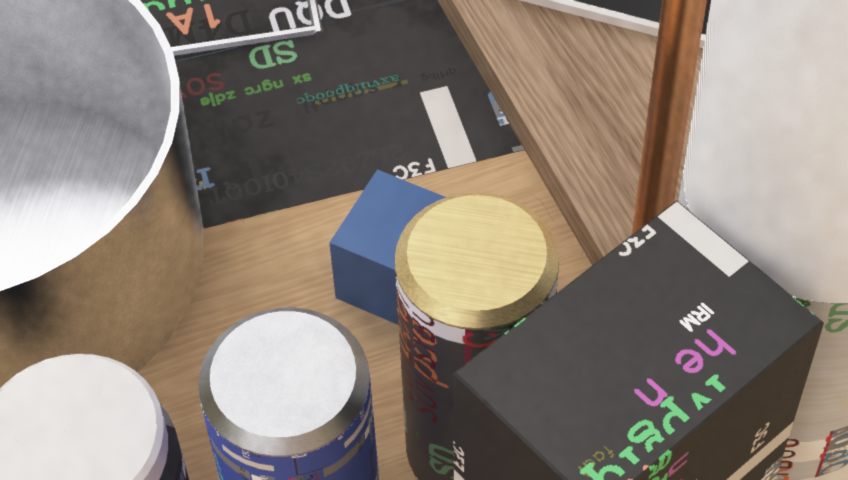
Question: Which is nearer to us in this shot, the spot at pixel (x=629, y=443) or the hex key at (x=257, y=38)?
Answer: Looking at the spot at pixel (x=629, y=443) and the hex key at (x=257, y=38), what sits nearer the lens is the spot at pixel (x=629, y=443).

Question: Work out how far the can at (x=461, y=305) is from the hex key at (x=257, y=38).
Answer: The vector from the can at (x=461, y=305) to the hex key at (x=257, y=38) has a length of 10.9 inches.

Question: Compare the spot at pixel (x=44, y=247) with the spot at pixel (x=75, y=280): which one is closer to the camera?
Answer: Of the spot at pixel (x=44, y=247) and the spot at pixel (x=75, y=280), the lower depth value goes to the spot at pixel (x=75, y=280).

